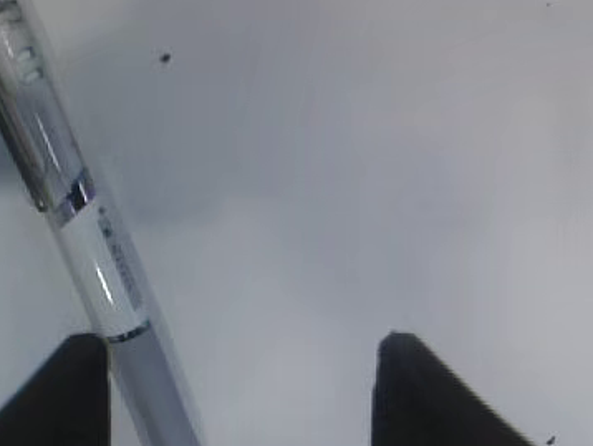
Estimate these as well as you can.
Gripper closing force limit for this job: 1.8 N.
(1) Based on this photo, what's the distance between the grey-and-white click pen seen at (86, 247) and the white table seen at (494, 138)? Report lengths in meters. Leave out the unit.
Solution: 0.127
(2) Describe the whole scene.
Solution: A pen with a clear section, a metallic band and a white label lies diagonally on a plain pale surface. A few small dark specks are scattered on the surface. Two dark gripper fingers reach in from the bottom edge.
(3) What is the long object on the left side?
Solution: It is a pen with a clip and a white label.
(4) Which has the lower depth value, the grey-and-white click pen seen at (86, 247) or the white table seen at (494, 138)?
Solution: grey-and-white click pen
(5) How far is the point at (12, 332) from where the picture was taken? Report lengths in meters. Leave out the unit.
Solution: 0.195
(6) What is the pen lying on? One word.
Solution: Table
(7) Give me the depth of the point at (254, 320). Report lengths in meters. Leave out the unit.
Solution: 0.221
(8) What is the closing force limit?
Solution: 1.8 N
